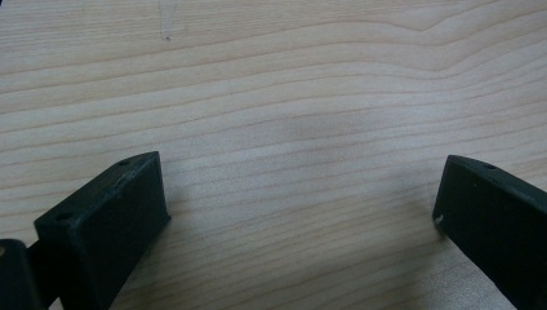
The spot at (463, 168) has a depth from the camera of 75 mm.
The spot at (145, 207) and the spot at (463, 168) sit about 86 mm from each other.
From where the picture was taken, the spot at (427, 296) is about 85 mm away.
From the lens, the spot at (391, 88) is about 118 mm away.
